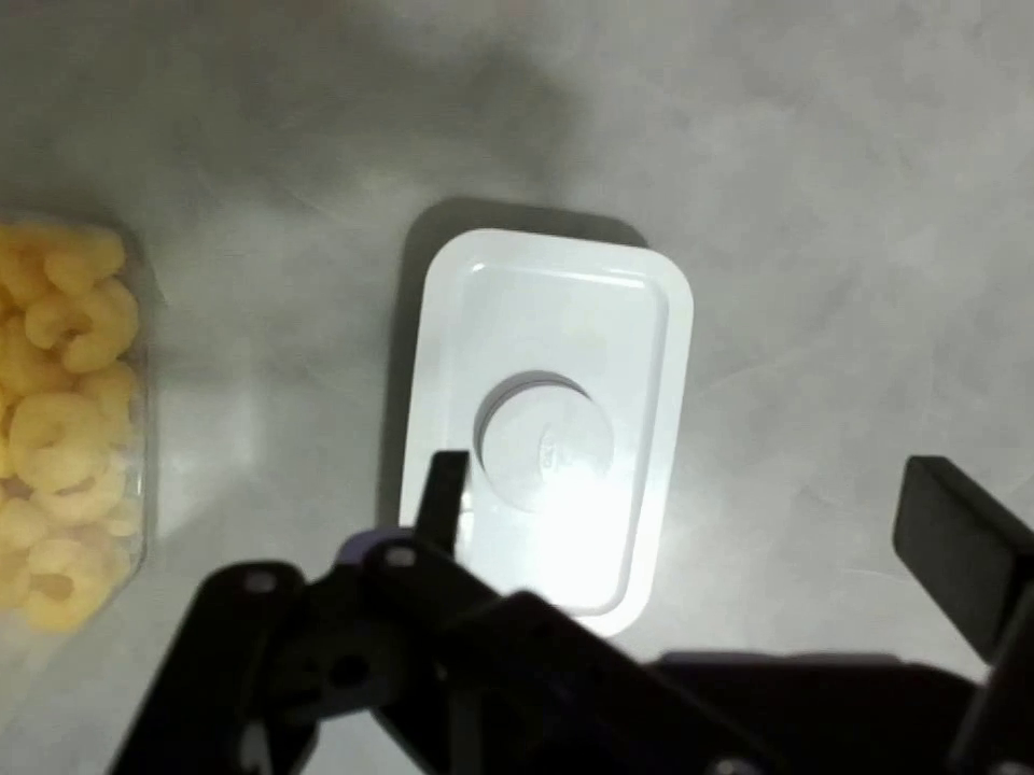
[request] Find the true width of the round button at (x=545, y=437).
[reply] I'd say 2.3 inches.
